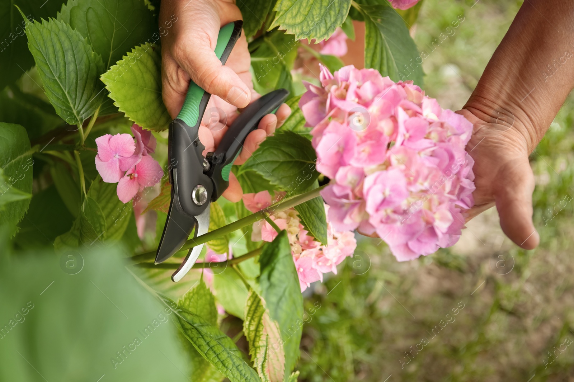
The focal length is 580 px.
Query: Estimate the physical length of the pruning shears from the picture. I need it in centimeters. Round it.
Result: 19
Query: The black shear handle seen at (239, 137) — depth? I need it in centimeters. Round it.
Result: 46
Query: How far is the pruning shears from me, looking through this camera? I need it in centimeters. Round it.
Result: 42
